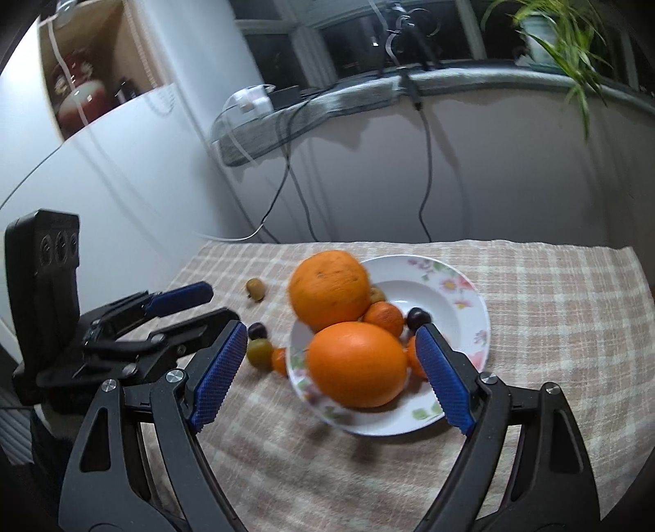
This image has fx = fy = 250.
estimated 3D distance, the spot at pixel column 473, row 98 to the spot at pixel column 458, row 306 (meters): 0.297
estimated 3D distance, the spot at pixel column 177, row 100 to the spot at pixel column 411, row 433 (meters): 0.725
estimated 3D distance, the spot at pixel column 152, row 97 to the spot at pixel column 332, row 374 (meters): 0.633
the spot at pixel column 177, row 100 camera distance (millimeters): 430
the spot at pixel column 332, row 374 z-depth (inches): 6.0
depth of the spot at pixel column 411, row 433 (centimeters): 15.4
